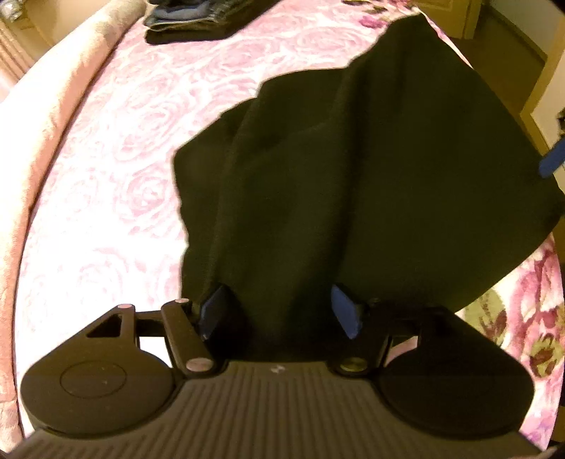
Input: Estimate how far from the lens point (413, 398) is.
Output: about 4.5 cm
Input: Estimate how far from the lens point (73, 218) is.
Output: about 29.2 cm
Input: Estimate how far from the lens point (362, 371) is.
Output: about 5.8 cm
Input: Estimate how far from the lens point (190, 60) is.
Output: about 36.4 cm
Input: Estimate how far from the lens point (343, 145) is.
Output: about 16.1 cm
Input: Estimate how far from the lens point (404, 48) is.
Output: about 17.6 cm
